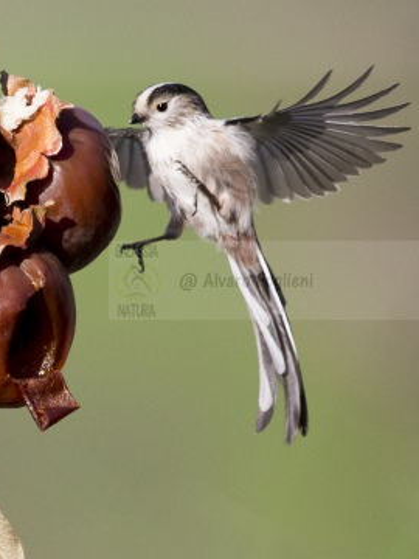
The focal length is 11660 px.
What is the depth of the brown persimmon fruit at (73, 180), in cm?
437.5
